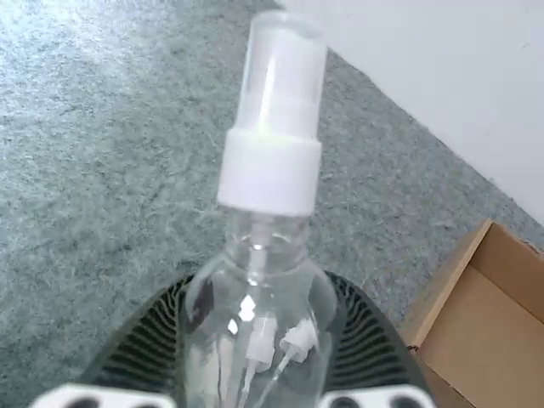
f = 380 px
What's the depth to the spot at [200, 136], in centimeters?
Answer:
The camera is 35.4 centimeters from the spot at [200, 136].
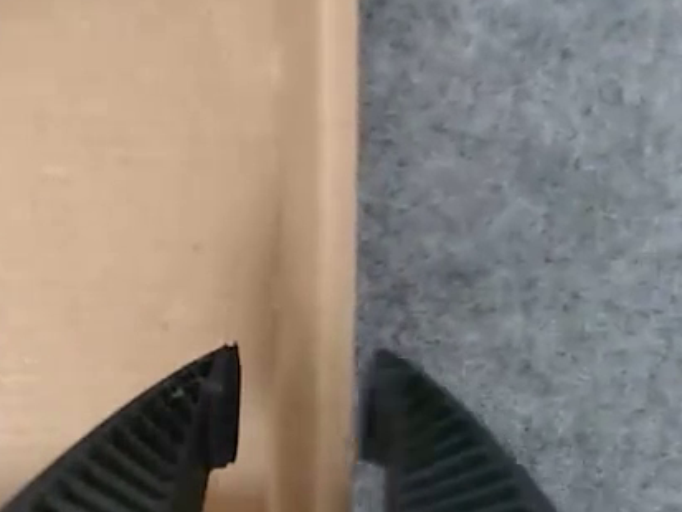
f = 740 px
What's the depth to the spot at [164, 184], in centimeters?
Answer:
The camera is 14.2 centimeters from the spot at [164, 184].
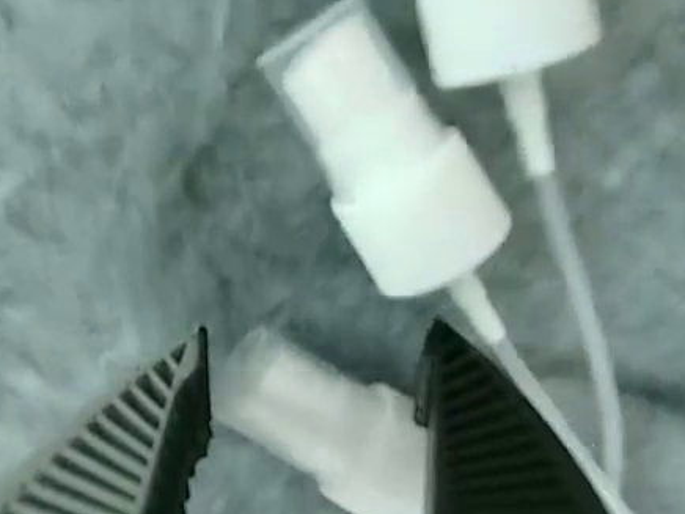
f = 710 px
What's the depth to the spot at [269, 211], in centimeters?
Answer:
The camera is 12.0 centimeters from the spot at [269, 211].
